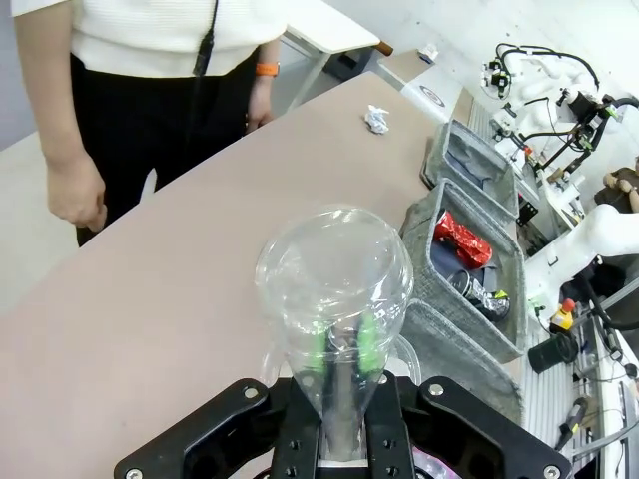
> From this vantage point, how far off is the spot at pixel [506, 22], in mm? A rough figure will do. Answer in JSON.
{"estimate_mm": 2536}
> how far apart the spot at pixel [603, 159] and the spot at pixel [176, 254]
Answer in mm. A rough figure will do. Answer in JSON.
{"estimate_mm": 3853}
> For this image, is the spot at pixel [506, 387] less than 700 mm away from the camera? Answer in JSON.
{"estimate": true}
